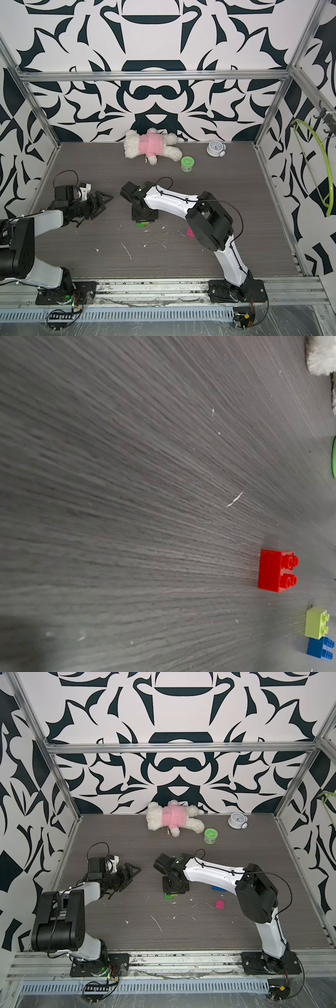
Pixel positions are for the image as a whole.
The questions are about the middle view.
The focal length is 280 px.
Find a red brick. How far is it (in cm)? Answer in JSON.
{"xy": [278, 571], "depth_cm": 23.1}
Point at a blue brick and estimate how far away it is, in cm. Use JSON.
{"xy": [320, 647], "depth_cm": 38.2}
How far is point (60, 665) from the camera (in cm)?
10.4
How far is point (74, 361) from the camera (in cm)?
9.9
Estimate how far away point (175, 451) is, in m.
0.145
